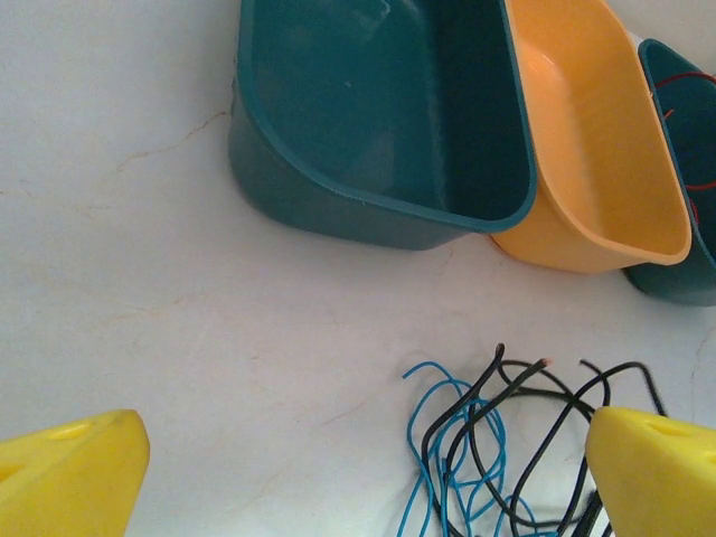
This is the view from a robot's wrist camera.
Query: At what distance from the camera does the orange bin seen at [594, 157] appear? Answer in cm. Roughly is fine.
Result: 38 cm or so.
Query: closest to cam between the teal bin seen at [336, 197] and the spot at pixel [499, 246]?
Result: The teal bin seen at [336, 197], it seems.
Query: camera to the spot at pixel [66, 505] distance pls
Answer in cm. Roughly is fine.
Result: Close to 7 cm.
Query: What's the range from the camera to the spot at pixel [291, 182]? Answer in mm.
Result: It's about 176 mm away.
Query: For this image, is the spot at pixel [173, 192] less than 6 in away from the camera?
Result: no
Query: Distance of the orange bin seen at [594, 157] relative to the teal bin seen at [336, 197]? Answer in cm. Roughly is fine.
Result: Roughly 31 cm in a straight line.
